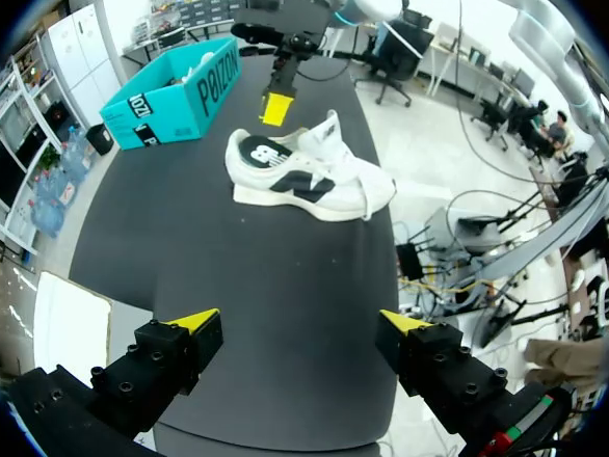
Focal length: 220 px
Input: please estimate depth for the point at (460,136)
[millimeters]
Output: Somewhere near 1847 millimeters.
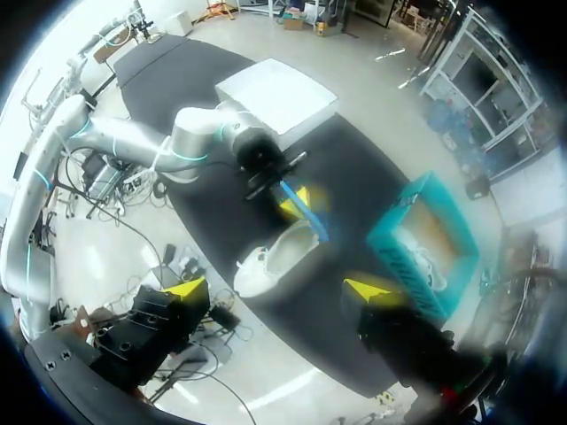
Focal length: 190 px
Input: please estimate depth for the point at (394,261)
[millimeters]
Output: Somewhere near 452 millimeters.
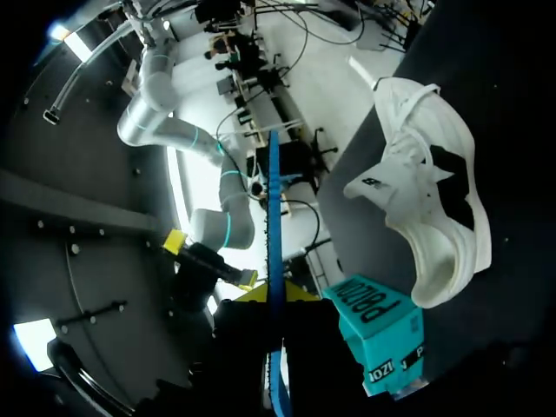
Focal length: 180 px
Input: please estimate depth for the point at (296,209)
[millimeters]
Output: Somewhere near 3216 millimeters.
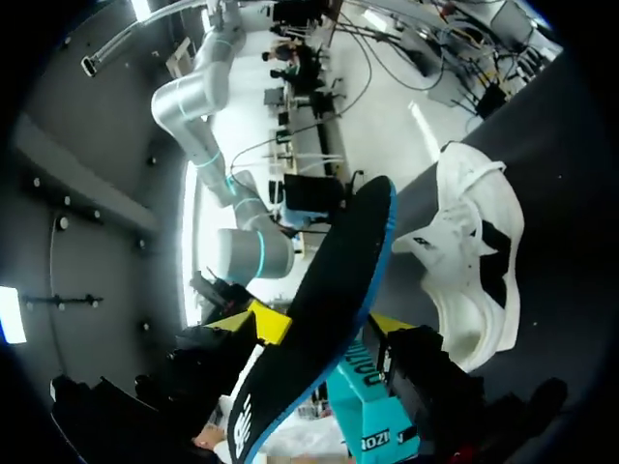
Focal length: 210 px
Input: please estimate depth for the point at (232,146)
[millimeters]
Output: Somewhere near 3429 millimeters.
